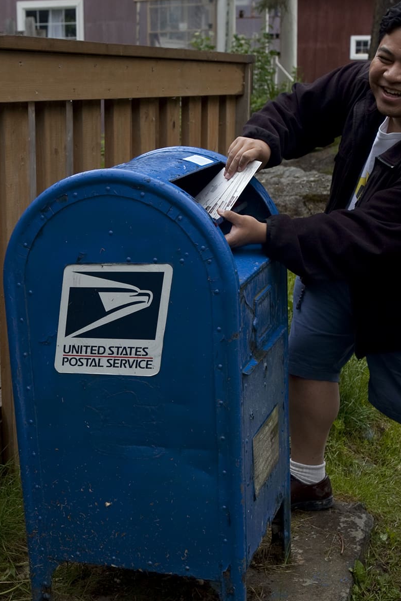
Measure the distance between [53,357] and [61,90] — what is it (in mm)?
1194

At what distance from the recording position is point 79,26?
20.2 m

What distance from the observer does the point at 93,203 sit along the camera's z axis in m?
2.17

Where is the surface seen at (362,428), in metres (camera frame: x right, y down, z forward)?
(0.73, 0.58, 4.19)

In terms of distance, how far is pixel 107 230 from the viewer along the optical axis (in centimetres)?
217

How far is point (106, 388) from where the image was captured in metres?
2.26

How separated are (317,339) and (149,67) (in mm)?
1394

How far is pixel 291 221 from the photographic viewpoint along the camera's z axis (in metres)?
2.49

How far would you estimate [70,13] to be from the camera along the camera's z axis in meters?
20.6

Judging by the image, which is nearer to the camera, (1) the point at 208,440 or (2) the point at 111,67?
(1) the point at 208,440

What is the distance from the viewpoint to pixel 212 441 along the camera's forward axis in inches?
87.9

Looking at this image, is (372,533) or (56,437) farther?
(372,533)

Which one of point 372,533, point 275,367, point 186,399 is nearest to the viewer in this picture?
point 186,399

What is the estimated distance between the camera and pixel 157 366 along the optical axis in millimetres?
2213

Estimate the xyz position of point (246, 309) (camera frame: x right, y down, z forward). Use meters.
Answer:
(0.11, 0.02, 2.31)

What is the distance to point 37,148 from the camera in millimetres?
3224

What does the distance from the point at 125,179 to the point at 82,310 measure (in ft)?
1.12

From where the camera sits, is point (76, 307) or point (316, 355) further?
point (316, 355)

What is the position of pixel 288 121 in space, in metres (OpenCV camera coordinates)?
(0.29, -0.59, 3.09)

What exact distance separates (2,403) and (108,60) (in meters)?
1.30

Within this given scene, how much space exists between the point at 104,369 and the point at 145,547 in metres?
0.49

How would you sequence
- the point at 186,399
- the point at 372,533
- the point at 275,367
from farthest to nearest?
the point at 372,533 > the point at 275,367 > the point at 186,399

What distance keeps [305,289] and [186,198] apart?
1090 millimetres
